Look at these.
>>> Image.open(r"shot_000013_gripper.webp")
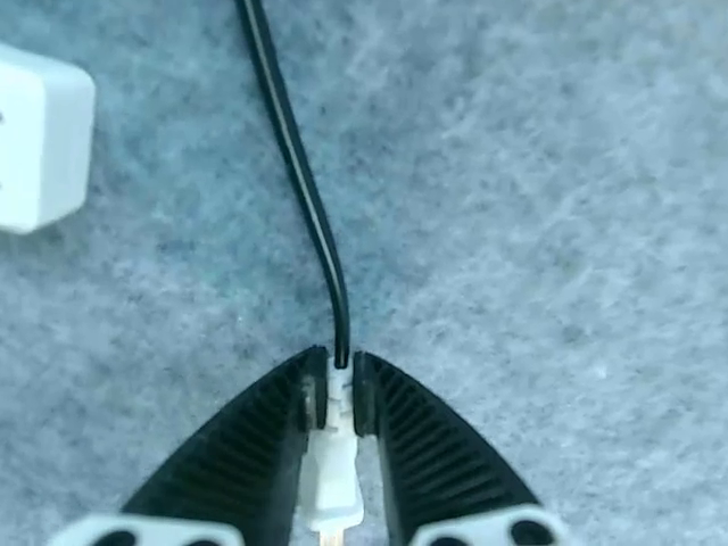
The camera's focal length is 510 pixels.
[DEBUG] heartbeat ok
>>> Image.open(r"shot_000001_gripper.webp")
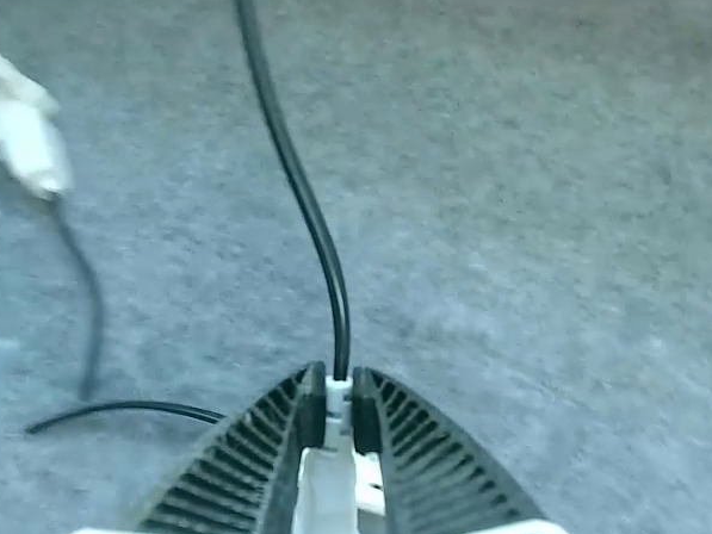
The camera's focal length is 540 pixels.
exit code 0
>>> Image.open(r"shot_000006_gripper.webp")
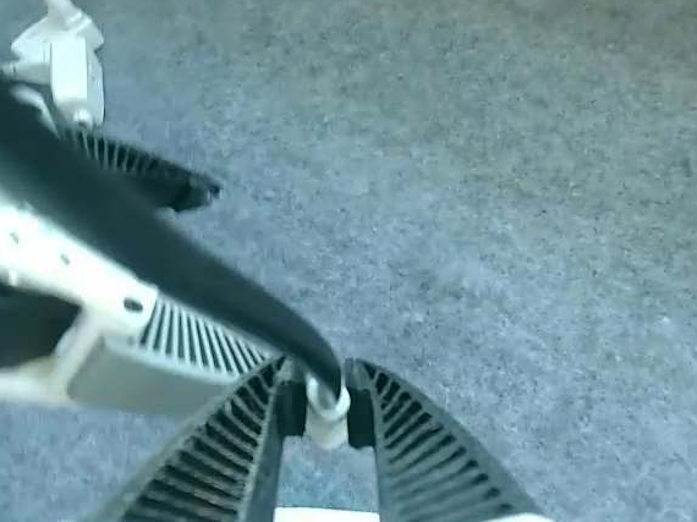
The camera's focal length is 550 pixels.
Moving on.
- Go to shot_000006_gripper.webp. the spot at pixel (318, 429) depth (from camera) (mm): 124
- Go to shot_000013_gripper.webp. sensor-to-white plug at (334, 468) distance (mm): 123
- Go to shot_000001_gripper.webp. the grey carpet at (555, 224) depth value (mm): 272
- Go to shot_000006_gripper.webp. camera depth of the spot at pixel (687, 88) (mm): 318
